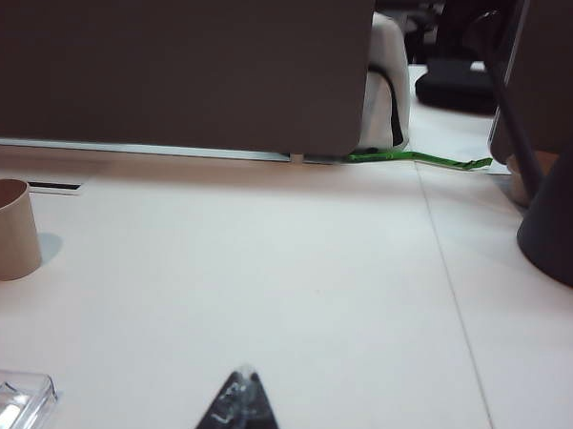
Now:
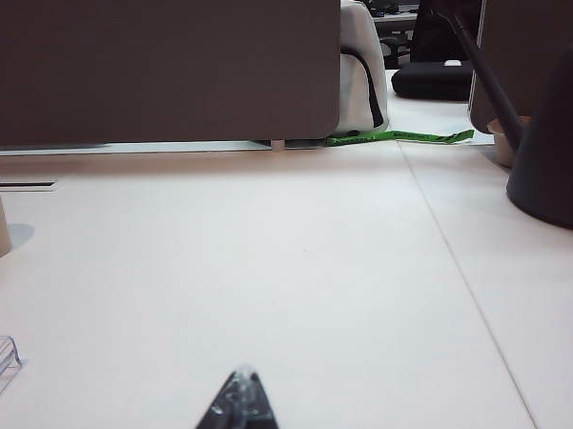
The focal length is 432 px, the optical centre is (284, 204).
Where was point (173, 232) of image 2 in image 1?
[193, 255]
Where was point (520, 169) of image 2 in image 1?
[533, 219]
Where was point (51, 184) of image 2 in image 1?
[76, 187]
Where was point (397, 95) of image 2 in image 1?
[419, 102]
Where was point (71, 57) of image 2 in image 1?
[99, 61]
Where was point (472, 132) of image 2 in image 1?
[490, 160]
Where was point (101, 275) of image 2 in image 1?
[126, 302]
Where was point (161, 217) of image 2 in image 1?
[182, 237]
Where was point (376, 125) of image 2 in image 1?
[395, 144]
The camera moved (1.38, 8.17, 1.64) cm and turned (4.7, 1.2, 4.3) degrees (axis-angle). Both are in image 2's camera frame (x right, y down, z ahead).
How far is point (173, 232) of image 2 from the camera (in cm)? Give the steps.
Match in image 1: (193, 255)
Lens distortion: small
Corrected for the turn = (193, 255) rotated by (-4.7, -1.2, -4.3) degrees = (188, 299)
Shift in y = 299 - 232 = 67 px
Pixels from centre = 299 - 204 = 95 px
Depth = (focal length * move down - pixels from centre * move ahead) / shift = (432 * 8.17 - 95 * 1.64) / 67 = (3529.44 - 155.8) / 67 = 3373.64 / 67 = 50.4 cm
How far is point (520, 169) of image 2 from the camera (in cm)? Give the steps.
Match in image 1: (533, 219)
Lens distortion: small
Corrected for the turn = (533, 219) rotated by (-4.7, -1.2, -4.3) degrees = (524, 236)
Shift in y = 236 - 169 = 67 px
Pixels from centre = 236 - 204 = 32 px
Depth = (focal length * move down - pixels from centre * move ahead) / shift = (432 * 8.17 - 32 * 1.64) / 67 = (3529.44 - 52.48) / 67 = 3476.96 / 67 = 51.9 cm
